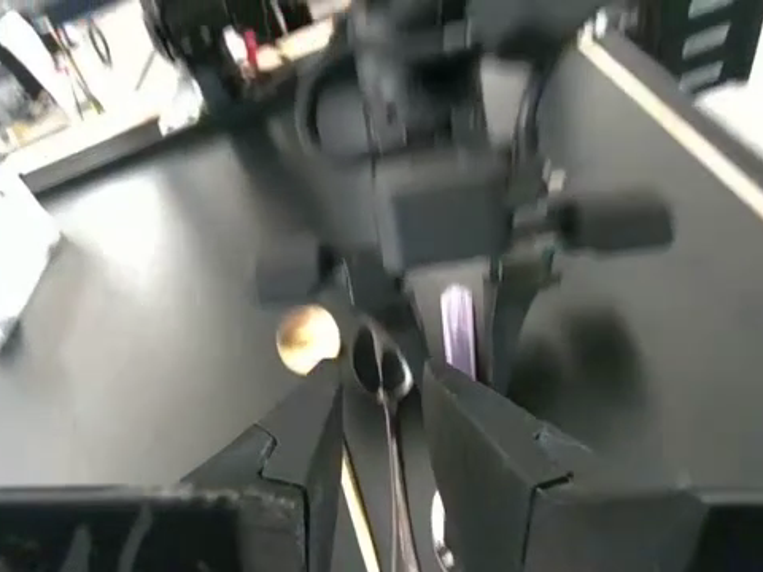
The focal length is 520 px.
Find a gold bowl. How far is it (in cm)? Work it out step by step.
Location: (305, 337)
Endpoints: (279, 353), (336, 321)
Apparent size = √((336 - 279)² + (353 - 321)²) = 65 px
True size ≈ 4.1 cm
Distance from the camera = focal length × true size / apparent size = 520 × 4.1 / 65 = 32.8 cm
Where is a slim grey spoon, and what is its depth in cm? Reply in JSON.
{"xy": [379, 369], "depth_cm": 28.4}
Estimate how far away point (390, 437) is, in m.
0.264
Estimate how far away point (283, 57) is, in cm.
58.7
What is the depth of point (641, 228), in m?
0.201
